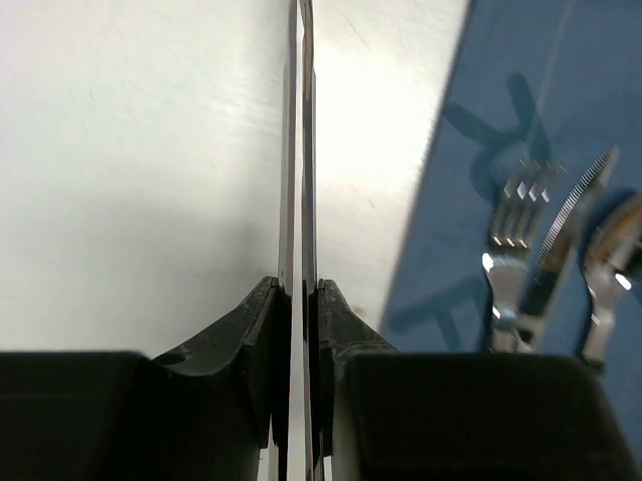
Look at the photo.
[request] Give the pixel coordinates of the placemat.
[reply] (x=562, y=90)
[request] Give me the range from the camera to the point at (x=467, y=236). (Unit: centimeters) Use a full sentence.
[reply] The camera sees the point at (x=467, y=236) at a depth of 20.3 cm.
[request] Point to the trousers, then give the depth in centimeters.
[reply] I can't find the trousers in this picture.
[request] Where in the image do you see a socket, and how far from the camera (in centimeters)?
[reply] I'd need a view that shows the socket, and this one doesn't.
[request] From the point at (x=219, y=356), how far is the point at (x=350, y=194)? (Unit: centimeters) Use a full sentence.
[reply] Measured point to point, the point at (x=219, y=356) and the point at (x=350, y=194) are 13.4 cm apart.
[request] Estimate the true distance between the point at (x=34, y=309) and the cutlery located at (x=509, y=272). (Unit: centimeters) Use a full sentence.
[reply] A string stretched from the point at (x=34, y=309) to the cutlery located at (x=509, y=272) would measure 24.6 cm.
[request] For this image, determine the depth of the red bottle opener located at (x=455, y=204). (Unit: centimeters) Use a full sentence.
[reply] I can't see the red bottle opener here.
